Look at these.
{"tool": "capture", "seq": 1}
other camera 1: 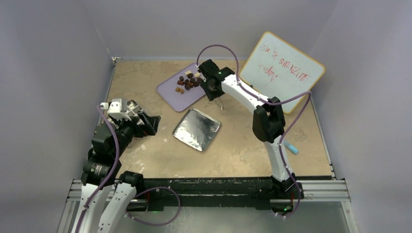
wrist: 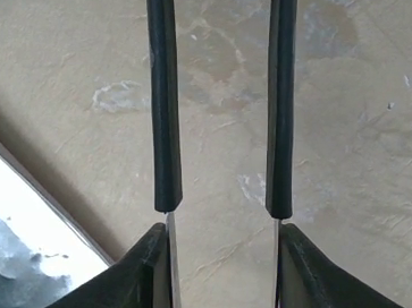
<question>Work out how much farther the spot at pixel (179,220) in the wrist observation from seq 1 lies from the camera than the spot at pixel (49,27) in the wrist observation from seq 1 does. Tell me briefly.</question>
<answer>Just about 36mm.</answer>
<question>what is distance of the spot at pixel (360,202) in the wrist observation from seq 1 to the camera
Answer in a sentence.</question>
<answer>Its depth is about 242mm.</answer>
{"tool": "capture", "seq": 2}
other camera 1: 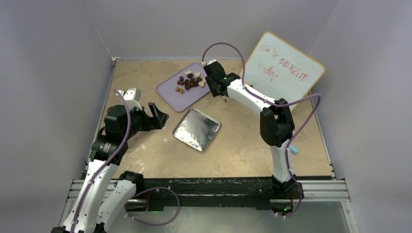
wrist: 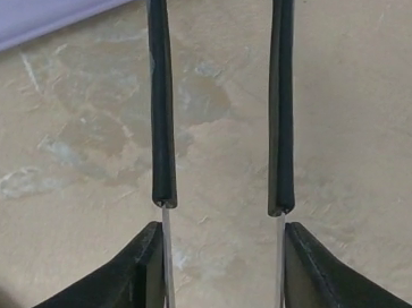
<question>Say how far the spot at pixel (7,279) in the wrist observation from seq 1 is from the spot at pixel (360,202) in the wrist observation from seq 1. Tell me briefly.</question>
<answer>Around 175mm.</answer>
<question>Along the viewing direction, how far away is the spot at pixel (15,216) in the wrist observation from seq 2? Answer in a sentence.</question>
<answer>The depth is 231mm.</answer>
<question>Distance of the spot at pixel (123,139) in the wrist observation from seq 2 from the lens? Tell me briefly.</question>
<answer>Roughly 237mm.</answer>
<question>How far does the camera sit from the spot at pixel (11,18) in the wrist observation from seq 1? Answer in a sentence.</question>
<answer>I'd estimate 198mm.</answer>
